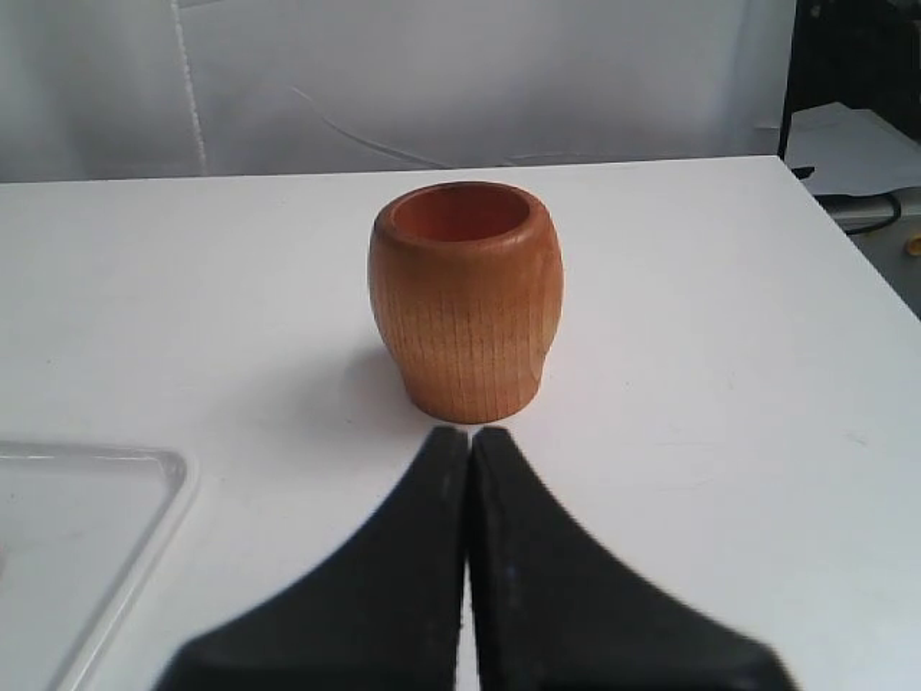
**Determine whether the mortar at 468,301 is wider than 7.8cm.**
yep

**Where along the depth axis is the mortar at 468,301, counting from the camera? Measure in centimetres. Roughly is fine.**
34cm, roughly.

